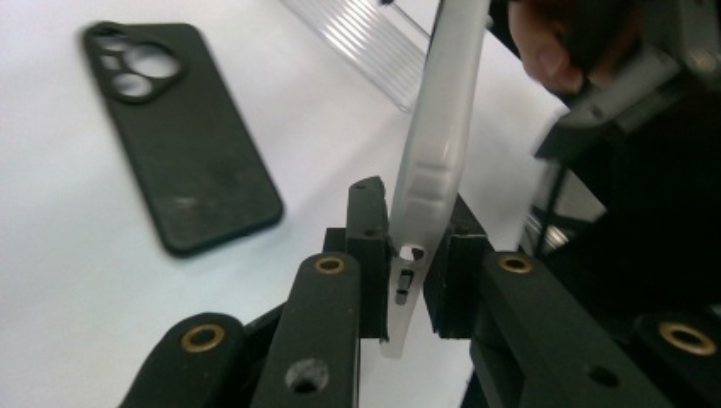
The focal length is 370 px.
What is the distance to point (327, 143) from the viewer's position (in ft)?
0.966

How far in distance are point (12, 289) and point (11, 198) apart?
48 mm

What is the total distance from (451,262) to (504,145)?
358mm

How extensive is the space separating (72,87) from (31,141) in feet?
0.141

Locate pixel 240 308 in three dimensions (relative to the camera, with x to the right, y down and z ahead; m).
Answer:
(-0.071, 0.062, 0.218)

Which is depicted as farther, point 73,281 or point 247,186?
point 247,186

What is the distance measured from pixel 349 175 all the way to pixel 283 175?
5.4 centimetres

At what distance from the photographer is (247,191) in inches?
9.38

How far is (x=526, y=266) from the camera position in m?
0.073

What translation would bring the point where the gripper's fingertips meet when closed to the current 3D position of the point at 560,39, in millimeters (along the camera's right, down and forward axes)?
(93, -86, 76)

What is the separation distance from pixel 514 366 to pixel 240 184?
0.205 metres

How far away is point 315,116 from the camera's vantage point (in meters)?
0.300

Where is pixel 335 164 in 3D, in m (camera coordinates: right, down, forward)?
(-0.019, -0.032, 0.290)

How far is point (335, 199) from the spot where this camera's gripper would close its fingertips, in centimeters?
16.8

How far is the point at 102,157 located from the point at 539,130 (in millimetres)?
439

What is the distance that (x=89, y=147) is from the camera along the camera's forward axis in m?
0.215

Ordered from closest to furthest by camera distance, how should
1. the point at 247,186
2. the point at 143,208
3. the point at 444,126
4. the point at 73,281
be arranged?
the point at 444,126 < the point at 73,281 < the point at 143,208 < the point at 247,186

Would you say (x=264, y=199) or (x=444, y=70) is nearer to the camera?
(x=444, y=70)

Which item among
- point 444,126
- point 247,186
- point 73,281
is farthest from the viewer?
point 247,186

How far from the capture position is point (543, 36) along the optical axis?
7.45 inches

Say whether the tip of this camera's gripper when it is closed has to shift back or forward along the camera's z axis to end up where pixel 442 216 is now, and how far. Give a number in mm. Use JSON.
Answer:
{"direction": "back", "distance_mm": 34}

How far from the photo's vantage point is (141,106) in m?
0.229

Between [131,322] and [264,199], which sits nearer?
[131,322]

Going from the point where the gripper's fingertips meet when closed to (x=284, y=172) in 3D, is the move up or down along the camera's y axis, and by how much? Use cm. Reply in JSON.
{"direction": "up", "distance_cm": 2.5}

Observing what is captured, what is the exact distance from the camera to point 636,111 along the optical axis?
0.127 metres

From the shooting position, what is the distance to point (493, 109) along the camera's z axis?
41.8 cm

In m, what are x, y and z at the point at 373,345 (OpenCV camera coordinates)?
(0.008, 0.094, 0.246)
